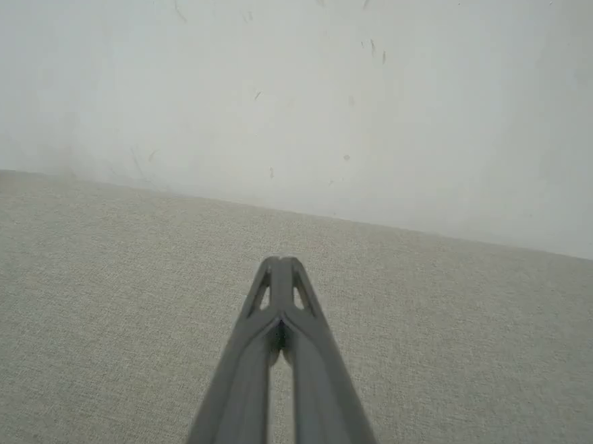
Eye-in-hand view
Q: In terms of depth, which comes first from the camera: the surface at (342, 28) or the surface at (158, 122)?
(A) the surface at (342, 28)
(B) the surface at (158, 122)
A: (A)
Q: What's the straight distance from the surface at (533, 409) over to the surface at (158, 122)?
(A) 76 in
(B) 43 in
(C) 134 in
(D) 24 in
A: (D)
Q: How far is the surface at (533, 409) from me, looking through this camera?
(A) 5 in
(B) 9 in
A: (B)
Q: Can you tell how far the surface at (21, 106) is from the camera?
(A) 23 in
(B) 47 in
(C) 12 in
A: (A)
Q: Need the closer of the surface at (144, 281) and the surface at (85, 324) to the camera.
(A) the surface at (85, 324)
(B) the surface at (144, 281)
A: (A)
